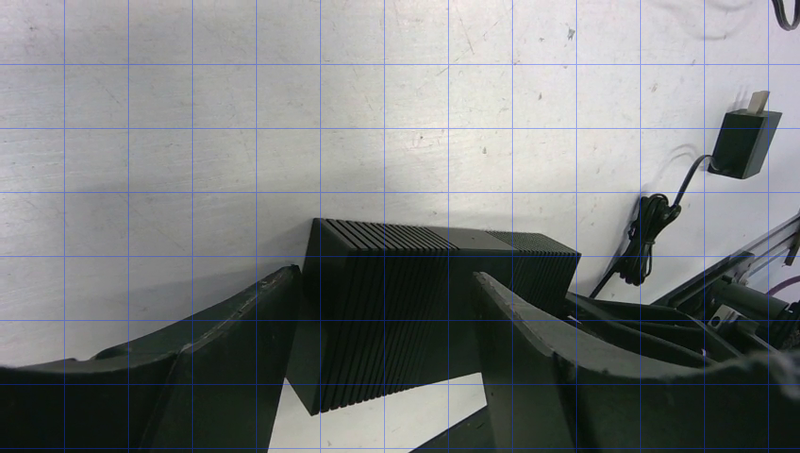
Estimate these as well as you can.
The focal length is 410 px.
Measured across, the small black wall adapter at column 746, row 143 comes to 4.0 centimetres.
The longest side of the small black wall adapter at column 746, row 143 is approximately 7.5 centimetres.
